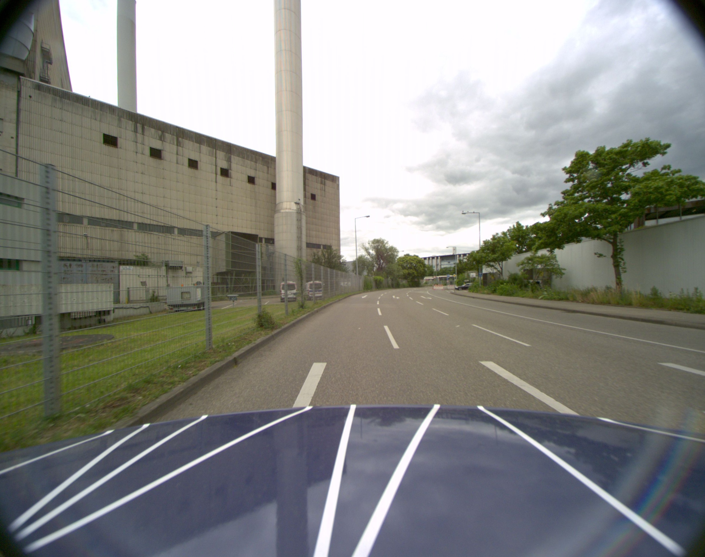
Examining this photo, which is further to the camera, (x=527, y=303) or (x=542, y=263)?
(x=542, y=263)

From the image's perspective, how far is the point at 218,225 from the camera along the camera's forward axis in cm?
4501

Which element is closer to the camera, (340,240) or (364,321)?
(364,321)

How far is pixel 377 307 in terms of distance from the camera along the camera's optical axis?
1629 centimetres

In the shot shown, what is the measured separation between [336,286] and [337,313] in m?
9.21

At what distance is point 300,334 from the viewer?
788 centimetres

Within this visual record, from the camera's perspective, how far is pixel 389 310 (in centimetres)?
1461

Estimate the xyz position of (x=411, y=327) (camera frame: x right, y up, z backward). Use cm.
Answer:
(211, -169, -913)

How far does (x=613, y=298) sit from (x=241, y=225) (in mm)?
51076

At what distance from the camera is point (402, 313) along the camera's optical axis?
1337 cm

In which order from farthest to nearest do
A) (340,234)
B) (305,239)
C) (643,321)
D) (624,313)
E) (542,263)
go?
(340,234) > (305,239) > (542,263) > (624,313) > (643,321)

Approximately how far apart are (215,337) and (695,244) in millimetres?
22434

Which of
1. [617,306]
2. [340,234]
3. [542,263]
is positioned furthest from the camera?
[340,234]

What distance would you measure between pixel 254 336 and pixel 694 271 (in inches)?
824

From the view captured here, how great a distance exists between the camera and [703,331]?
7.71 m

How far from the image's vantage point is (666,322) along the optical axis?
907 cm

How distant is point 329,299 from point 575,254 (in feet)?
67.6

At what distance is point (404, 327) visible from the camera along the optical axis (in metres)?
9.10

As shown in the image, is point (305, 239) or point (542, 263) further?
point (305, 239)

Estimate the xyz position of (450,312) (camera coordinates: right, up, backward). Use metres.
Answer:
(5.38, -1.71, -13.73)

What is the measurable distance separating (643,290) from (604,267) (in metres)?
3.07

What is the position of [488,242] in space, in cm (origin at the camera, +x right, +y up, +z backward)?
(1516, 439, -2791)

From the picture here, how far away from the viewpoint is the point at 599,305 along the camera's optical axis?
14332 mm
